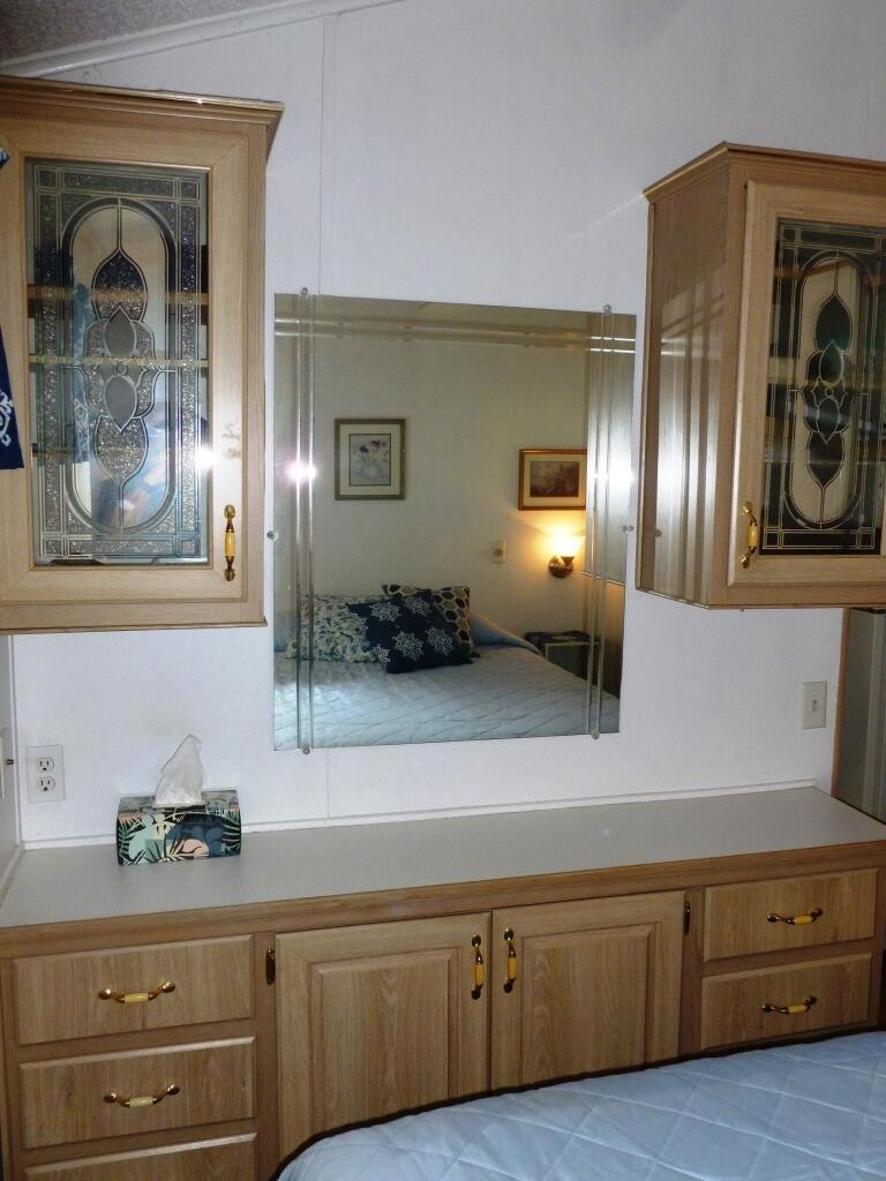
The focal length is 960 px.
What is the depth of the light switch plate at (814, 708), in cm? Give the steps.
Edge pixels: (815, 681), (815, 729)
Physical size ≈ 11.5 cm
Apparent size = 729 - 681 = 48 px
Distance = focal length × physical size / apparent size = 960 × 11.5 / 48 = 230.0 cm
